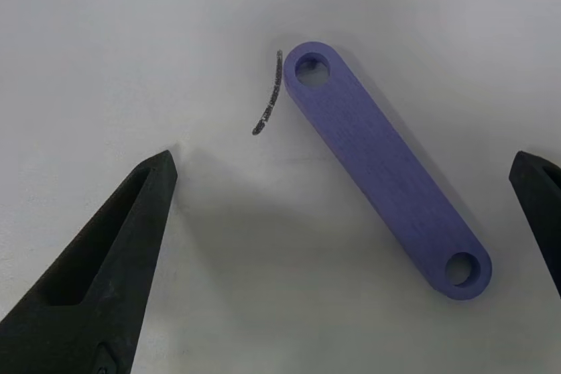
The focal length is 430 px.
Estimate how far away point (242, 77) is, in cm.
13.4
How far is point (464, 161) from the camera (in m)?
0.14
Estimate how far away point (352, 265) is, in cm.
13.1
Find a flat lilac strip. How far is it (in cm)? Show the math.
Pixel: (385, 168)
Opposite edges: (294, 47), (478, 295)
Apparent size = √((478 − 294)² + (295 − 47)²) = 309 px
Real size ≈ 8.8 cm
Distance = focal length × real size / apparent size = 430 × 8.8 / 309 = 12.2 cm
